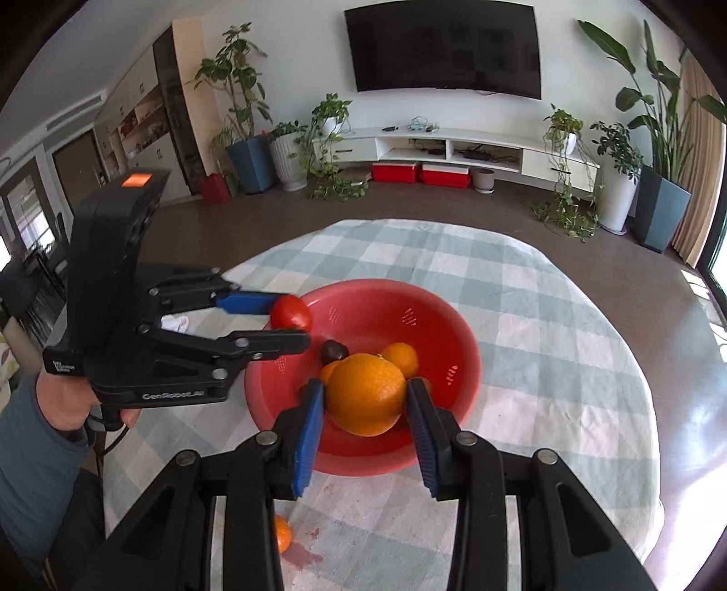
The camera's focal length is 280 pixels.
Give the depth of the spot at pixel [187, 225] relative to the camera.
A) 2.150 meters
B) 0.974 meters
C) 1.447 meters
A)
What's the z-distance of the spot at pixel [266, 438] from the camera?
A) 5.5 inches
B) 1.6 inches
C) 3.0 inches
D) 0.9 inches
C)
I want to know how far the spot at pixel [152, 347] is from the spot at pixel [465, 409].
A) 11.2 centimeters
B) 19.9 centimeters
B)
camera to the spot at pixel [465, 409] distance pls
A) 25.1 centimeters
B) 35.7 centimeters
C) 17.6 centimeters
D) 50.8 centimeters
C)
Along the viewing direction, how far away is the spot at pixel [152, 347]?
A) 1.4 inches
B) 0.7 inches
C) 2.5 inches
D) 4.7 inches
D)
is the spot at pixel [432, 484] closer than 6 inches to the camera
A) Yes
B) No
A)
